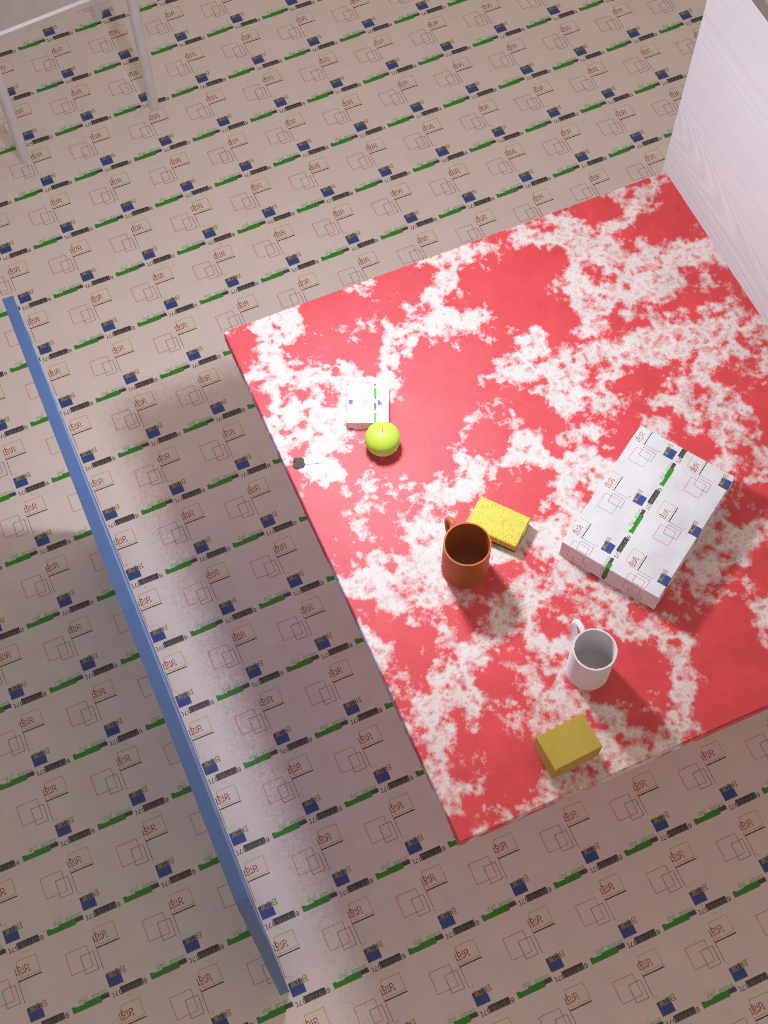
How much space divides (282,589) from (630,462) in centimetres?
99.2

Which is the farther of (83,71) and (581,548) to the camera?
(83,71)

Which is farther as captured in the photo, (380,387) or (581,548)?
(380,387)

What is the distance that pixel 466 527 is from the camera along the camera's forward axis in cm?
257.7

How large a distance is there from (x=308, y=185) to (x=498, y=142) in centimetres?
53.1

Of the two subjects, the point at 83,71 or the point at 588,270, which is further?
the point at 83,71

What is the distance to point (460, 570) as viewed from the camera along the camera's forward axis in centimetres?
254.7

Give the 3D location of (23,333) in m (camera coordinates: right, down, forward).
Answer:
(-0.620, -0.307, 2.482)

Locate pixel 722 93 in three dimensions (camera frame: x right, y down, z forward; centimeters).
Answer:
(63.2, -78.1, 269.3)

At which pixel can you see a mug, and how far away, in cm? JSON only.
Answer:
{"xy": [465, 554], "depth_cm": 264.4}

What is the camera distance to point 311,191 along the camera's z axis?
382.9cm

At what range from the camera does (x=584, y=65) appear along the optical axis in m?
4.02

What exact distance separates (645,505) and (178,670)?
1179mm

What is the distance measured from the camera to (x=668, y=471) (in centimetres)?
266.0

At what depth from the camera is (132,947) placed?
297.6cm

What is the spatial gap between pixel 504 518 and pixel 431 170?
1.52 meters

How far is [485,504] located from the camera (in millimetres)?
2663

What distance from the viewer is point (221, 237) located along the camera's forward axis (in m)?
3.76

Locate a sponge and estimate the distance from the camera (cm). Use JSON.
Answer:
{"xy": [500, 523], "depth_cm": 264.6}
